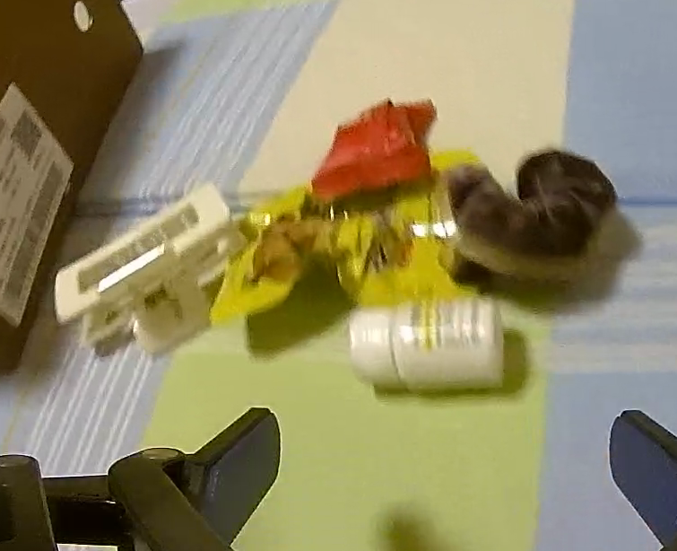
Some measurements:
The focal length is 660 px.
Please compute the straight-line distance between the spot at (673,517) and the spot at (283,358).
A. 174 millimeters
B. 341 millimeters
A. 174 millimeters
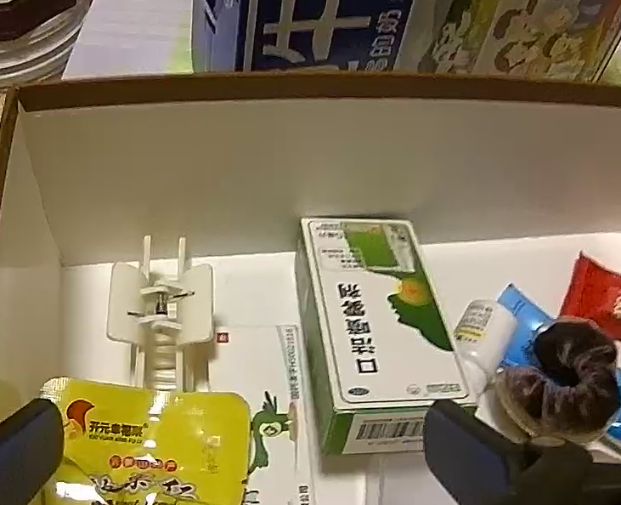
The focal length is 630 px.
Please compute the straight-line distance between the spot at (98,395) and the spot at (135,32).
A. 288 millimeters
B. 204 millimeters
A. 288 millimeters
